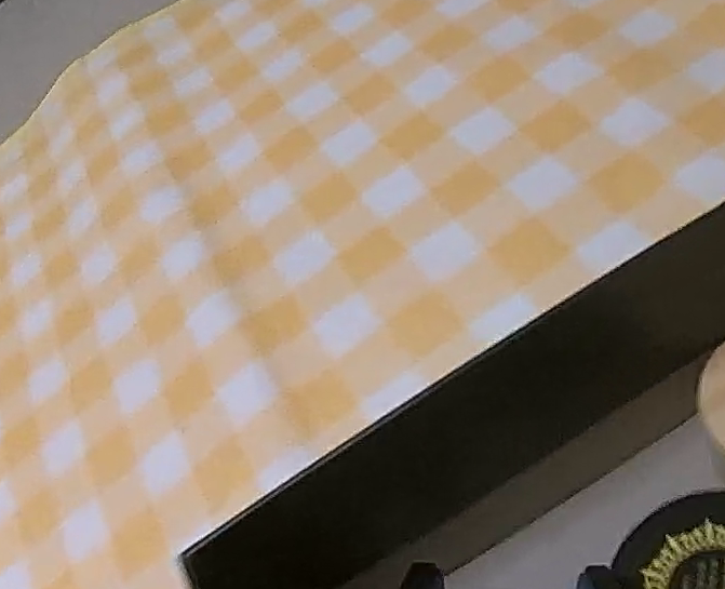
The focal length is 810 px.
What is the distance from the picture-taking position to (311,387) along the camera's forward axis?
0.251 metres

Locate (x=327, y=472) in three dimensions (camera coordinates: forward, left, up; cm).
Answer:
(15.1, 0.7, -3.4)

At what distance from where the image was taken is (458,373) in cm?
15.0

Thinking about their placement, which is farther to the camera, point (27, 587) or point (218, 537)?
point (27, 587)

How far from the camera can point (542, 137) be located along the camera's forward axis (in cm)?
27.2

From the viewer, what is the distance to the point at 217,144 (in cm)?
35.2

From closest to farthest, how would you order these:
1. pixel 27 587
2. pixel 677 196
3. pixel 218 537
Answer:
pixel 218 537 → pixel 677 196 → pixel 27 587

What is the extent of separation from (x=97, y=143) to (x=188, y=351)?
0.544 ft

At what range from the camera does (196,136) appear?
1.190 ft

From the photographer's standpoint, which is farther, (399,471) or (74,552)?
(74,552)

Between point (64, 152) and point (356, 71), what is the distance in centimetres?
17.5

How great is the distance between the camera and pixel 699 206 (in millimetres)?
228

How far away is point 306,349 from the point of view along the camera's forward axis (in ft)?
0.857

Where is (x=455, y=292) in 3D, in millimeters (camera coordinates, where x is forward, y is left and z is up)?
(249, -29, 1)

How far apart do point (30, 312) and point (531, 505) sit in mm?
255

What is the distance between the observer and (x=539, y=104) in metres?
0.283

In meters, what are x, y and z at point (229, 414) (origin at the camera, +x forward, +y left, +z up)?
(0.260, 0.044, -0.038)

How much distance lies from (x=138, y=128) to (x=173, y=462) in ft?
0.632

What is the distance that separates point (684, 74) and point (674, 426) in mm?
141

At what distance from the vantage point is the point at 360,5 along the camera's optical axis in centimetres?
37.3

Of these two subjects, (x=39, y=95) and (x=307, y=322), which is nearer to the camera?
(x=307, y=322)

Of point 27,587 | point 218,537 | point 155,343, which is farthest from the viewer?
point 155,343

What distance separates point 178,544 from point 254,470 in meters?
0.034
